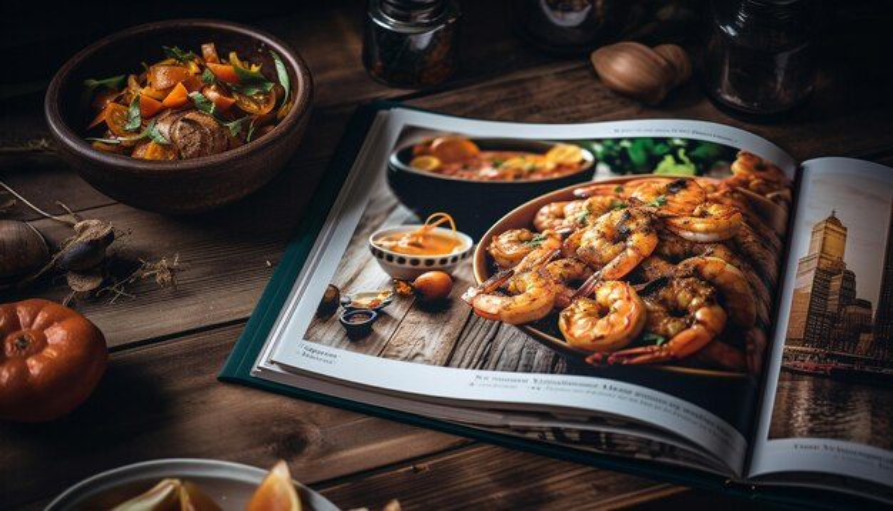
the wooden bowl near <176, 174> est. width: 14 centimeters
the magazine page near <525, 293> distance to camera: 71 centimeters
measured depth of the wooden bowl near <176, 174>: 70 centimeters
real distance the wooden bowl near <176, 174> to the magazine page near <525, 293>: 19 centimeters
